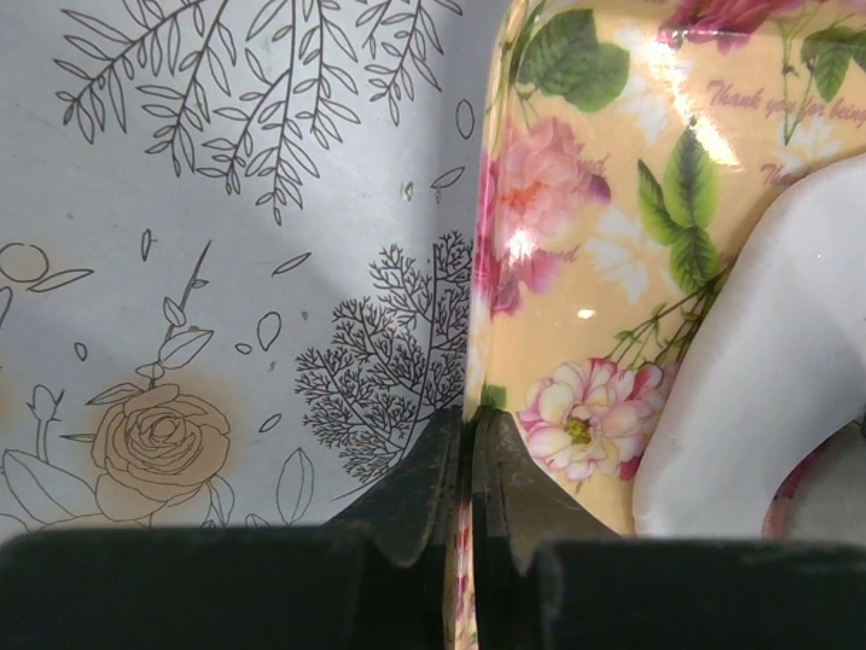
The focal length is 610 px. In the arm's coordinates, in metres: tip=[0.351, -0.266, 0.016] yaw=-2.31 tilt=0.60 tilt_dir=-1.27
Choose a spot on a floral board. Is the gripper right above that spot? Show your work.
Floral board: pixel (673, 105)
Where the gripper would land: (469, 419)
Error right in the picture ≈ 0.046 m
Error up in the picture ≈ 0.073 m
Picture right, in the arm's axes = (cos(yaw), sin(yaw)) = (cos(-2.31), sin(-2.31)) = (-0.674, -0.739)
Picture up, in the arm's axes = (-sin(yaw), cos(yaw)) = (0.739, -0.674)
Move = error right × picture right + error up × picture up = 0.046 × (-0.674, -0.739) + 0.073 × (0.739, -0.674) = (0.023, -0.083) m
New position = tip + move = (0.351, -0.266) + (0.023, -0.083) = (0.374, -0.349) m
Length of the move = √(0.023² + (-0.083)²) = 0.086 m
Lined up (within 0.02 m)? 0.086 ≥ 0.02, so no
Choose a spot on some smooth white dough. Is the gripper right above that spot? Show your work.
Smooth white dough: pixel (849, 320)
Where the gripper would land: (469, 419)
Error right in the picture ≈ 0.103 m
Error up in the picture ≈ 0.021 m
Picture right, in the arm's axes = (cos(yaw), sin(yaw)) = (cos(-2.31), sin(-2.31)) = (-0.674, -0.739)
Picture up, in the arm's axes = (-sin(yaw), cos(yaw)) = (0.739, -0.674)
Move = error right × picture right + error up × picture up = 0.103 × (-0.674, -0.739) + 0.021 × (0.739, -0.674) = (-0.054, -0.090) m
New position = tip + move = (0.351, -0.266) + (-0.054, -0.090) = (0.297, -0.356) m
Length of the move = √((-0.054)² + (-0.090)²) = 0.105 m
Lined up (within 0.02 m)? 0.105 ≥ 0.02, so no
